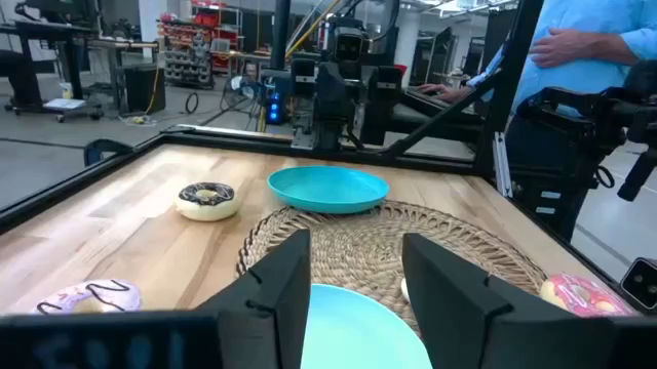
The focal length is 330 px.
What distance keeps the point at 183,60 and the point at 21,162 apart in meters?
2.20

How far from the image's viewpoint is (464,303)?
6.9 centimetres

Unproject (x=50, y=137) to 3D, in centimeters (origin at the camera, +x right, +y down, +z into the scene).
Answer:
(-203.7, -36.2, 238.3)

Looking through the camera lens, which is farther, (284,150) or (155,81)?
(155,81)

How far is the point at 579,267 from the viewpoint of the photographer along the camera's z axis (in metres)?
0.41

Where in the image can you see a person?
[585,51]

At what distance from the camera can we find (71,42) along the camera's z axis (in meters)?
3.02

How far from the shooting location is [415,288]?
0.09 meters

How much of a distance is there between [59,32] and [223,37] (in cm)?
147.6

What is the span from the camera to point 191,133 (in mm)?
611

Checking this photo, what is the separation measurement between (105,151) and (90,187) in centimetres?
14.5

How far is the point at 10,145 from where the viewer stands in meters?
2.21

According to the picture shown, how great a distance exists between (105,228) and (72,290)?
103 millimetres

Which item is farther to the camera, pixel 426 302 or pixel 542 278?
pixel 542 278

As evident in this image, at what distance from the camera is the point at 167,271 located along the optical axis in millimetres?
301

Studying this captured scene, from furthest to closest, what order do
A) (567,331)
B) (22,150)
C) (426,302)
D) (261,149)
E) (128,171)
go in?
1. (22,150)
2. (261,149)
3. (128,171)
4. (426,302)
5. (567,331)

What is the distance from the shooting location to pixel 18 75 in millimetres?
2868

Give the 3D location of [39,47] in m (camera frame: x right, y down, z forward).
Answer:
(-2.702, -1.298, 3.044)
